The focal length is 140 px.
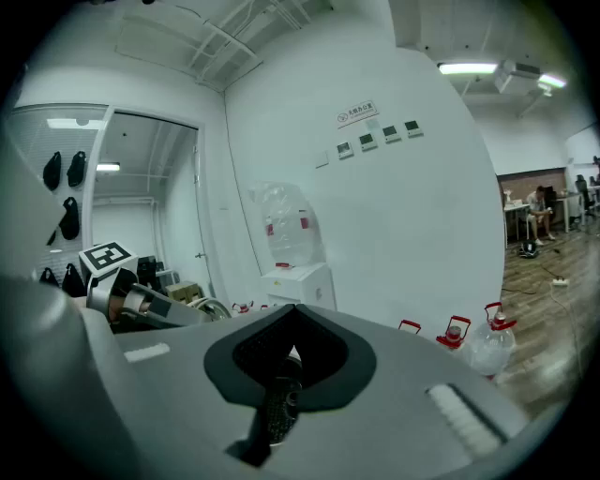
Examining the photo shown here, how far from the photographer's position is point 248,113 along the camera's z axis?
100.9 centimetres

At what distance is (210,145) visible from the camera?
108.9cm

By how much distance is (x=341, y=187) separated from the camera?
2.375 feet

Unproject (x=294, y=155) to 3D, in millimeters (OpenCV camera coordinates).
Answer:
(-38, -538, 837)

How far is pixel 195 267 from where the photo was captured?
122.9cm

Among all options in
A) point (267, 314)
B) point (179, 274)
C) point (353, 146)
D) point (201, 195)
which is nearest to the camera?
point (267, 314)

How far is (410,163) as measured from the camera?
52.7cm

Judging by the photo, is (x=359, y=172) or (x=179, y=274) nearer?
(x=359, y=172)

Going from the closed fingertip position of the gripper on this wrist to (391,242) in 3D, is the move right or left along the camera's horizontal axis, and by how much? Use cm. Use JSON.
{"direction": "right", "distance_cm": 45.6}

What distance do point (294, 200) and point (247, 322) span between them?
2.155ft

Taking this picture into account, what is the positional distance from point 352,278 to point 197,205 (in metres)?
1.31

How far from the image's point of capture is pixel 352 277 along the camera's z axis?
0.76 metres

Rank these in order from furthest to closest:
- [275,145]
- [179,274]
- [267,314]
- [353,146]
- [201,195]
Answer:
[179,274] > [201,195] > [275,145] > [353,146] > [267,314]

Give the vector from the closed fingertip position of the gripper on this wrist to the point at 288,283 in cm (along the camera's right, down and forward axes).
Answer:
(-5.0, 15.4, 52.1)

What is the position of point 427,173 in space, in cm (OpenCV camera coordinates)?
(58.7, -30.0, 49.4)

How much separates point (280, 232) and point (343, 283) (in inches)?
18.58

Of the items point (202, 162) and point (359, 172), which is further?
point (202, 162)

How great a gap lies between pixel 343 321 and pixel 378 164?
76.5cm

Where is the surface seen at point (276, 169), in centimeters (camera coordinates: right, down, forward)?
(-17.3, -48.5, 92.7)

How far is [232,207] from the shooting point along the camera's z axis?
47.33 inches

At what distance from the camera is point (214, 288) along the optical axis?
105.7 centimetres

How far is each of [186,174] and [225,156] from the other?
479mm

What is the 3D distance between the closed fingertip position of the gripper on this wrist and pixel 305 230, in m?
0.61

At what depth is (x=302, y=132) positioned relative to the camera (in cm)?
78.5

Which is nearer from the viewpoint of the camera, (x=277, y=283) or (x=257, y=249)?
(x=277, y=283)

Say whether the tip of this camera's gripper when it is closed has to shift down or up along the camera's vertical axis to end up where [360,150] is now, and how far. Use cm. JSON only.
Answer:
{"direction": "up", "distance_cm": 51.3}

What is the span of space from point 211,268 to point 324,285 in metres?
0.93
